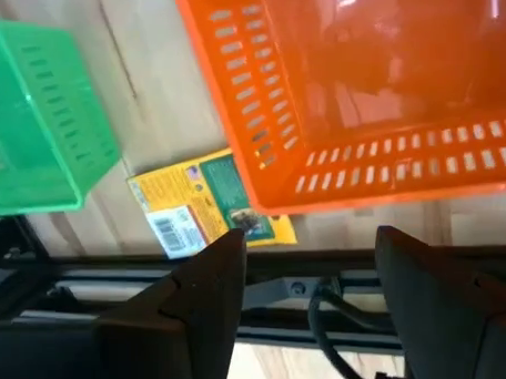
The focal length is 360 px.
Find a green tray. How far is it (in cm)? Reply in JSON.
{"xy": [8, 111], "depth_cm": 27.8}
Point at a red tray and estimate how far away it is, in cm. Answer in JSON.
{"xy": [431, 89], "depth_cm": 17.8}
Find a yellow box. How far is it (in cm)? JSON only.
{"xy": [208, 200], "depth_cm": 24.7}
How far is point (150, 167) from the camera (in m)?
0.263
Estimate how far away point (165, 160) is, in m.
0.255
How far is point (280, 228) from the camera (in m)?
0.234
